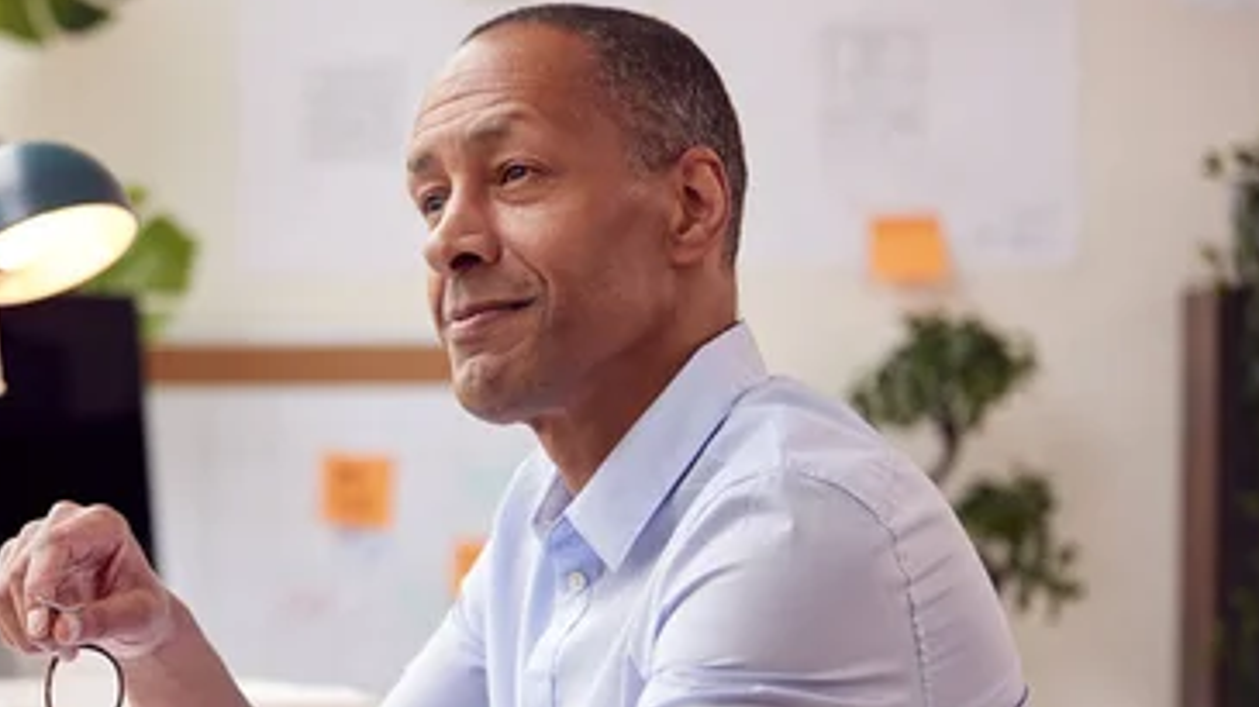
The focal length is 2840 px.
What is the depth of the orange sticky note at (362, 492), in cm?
409.0
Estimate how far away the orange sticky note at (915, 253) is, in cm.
400.4
